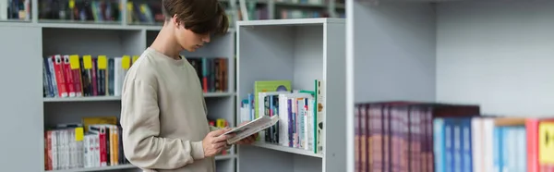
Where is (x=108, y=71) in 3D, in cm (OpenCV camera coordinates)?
(-91, -8, 382)

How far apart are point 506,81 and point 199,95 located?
43.9 inches

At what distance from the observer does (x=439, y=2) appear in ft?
7.03

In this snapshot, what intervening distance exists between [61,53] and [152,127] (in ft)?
5.64

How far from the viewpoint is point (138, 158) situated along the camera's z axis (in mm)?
2463

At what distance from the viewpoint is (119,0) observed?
400cm

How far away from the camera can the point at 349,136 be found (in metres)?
1.77

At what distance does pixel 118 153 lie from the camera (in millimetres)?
3826

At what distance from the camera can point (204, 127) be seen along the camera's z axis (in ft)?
8.60

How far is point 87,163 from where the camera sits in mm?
3742

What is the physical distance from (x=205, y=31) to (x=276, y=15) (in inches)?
144

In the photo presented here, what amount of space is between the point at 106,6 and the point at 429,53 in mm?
2404

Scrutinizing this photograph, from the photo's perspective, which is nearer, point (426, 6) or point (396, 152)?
point (396, 152)

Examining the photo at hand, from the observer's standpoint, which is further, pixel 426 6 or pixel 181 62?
pixel 181 62

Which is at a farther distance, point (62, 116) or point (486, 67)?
point (62, 116)

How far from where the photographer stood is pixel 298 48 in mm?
3377

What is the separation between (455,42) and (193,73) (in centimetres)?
99

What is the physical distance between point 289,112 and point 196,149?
0.55 meters

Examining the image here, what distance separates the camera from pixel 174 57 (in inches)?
101

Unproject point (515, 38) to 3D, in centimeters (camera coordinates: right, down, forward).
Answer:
(68, -13, 201)

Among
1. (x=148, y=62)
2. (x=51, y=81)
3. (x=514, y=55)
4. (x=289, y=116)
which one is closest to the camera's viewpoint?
(x=514, y=55)

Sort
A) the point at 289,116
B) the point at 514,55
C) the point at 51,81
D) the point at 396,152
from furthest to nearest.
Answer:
the point at 51,81
the point at 289,116
the point at 514,55
the point at 396,152

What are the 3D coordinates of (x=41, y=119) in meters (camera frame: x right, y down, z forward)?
(-1.20, 0.17, 3.61)
